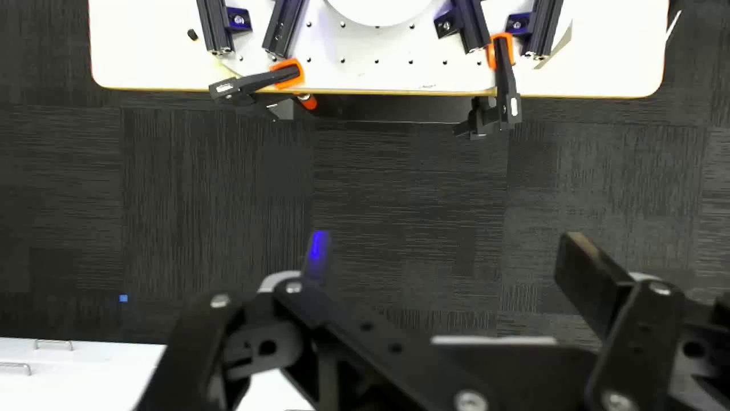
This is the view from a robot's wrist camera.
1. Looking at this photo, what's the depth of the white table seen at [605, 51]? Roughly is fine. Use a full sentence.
The white table seen at [605, 51] lies at roughly 50 cm from the camera.
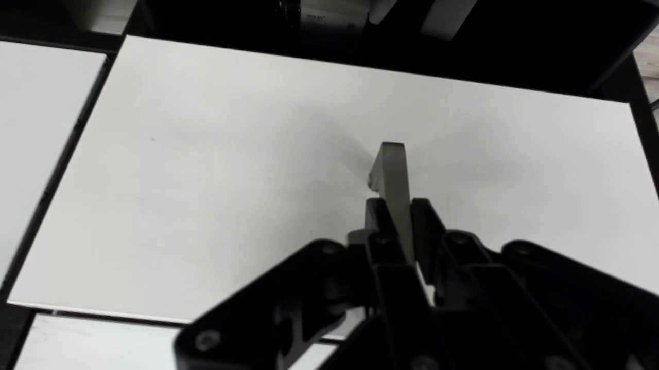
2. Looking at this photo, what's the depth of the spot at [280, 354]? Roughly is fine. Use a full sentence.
The spot at [280, 354] lies at roughly 9 cm from the camera.
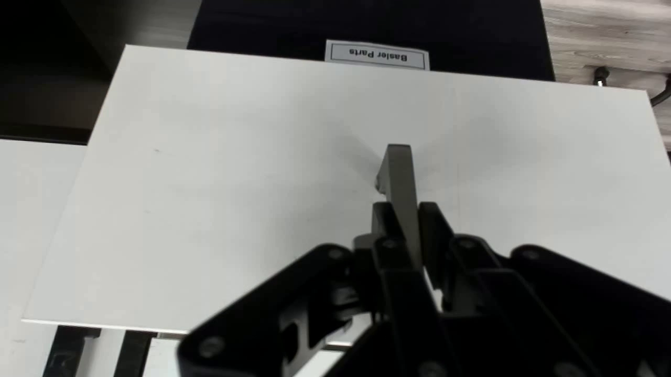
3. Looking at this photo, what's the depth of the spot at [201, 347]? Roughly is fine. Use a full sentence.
The spot at [201, 347] lies at roughly 8 cm from the camera.
